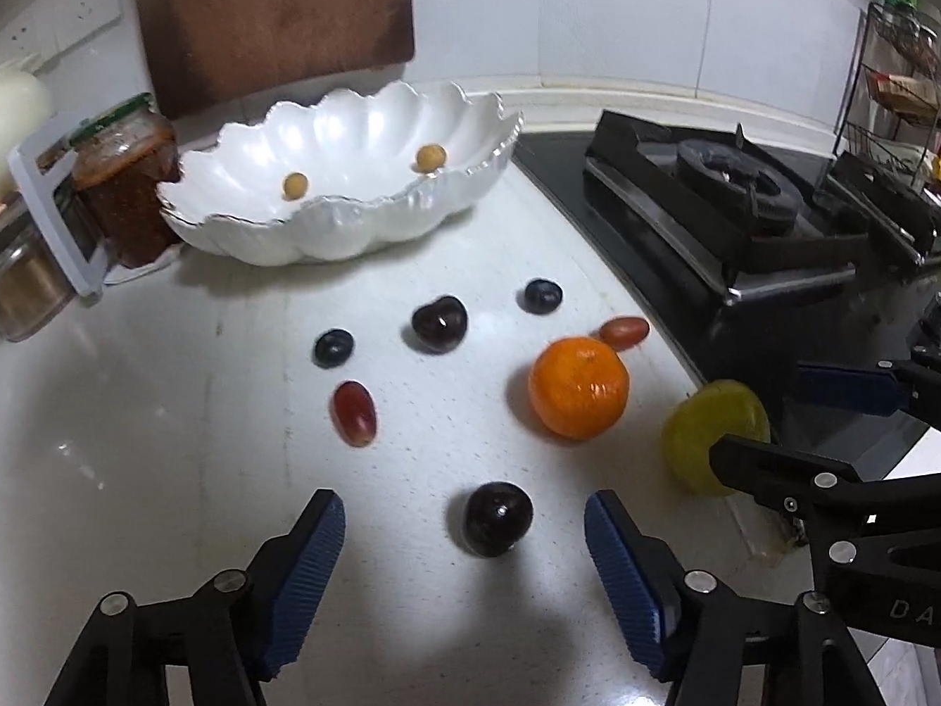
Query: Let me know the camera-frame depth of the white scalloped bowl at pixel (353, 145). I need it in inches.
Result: 14.9 in.
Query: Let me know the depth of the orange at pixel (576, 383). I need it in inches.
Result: 6.7 in.
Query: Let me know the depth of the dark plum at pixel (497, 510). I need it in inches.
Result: 5.8 in.
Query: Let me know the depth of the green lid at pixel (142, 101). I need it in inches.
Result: 8.6 in.
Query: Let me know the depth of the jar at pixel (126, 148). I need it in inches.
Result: 8.8 in.
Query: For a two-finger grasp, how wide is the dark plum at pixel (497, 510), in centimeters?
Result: It's about 2.8 cm across.
